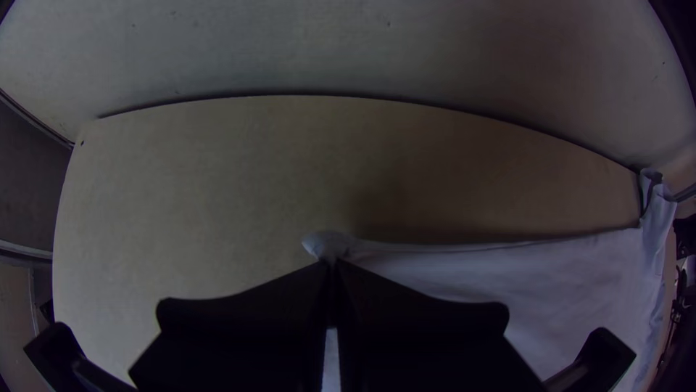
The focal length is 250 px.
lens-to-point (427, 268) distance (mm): 127
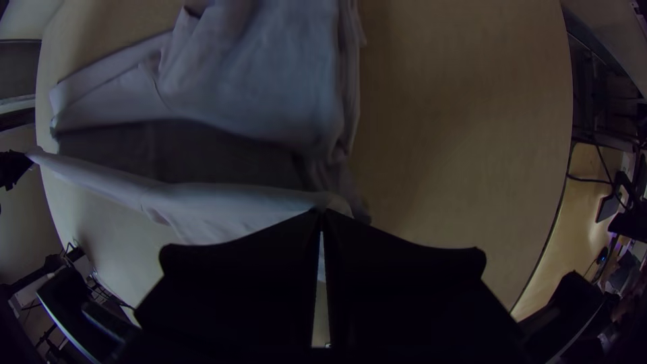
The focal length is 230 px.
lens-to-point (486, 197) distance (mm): 192
